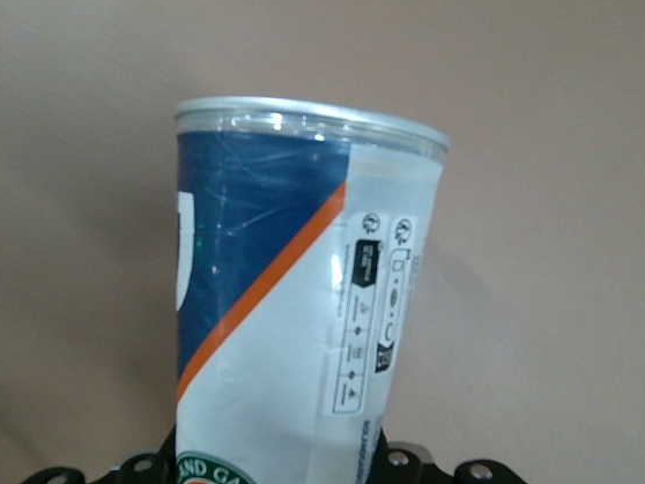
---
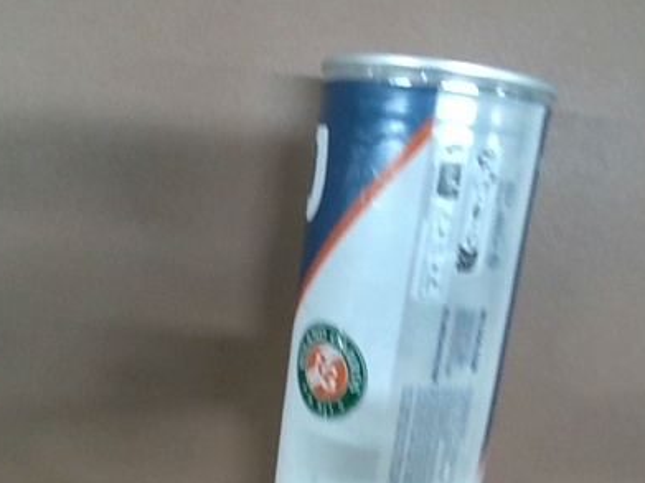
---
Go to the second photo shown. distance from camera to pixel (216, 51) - 9.6 in
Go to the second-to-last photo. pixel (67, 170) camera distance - 8.6 in
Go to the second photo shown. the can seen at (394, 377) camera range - 7.4 in
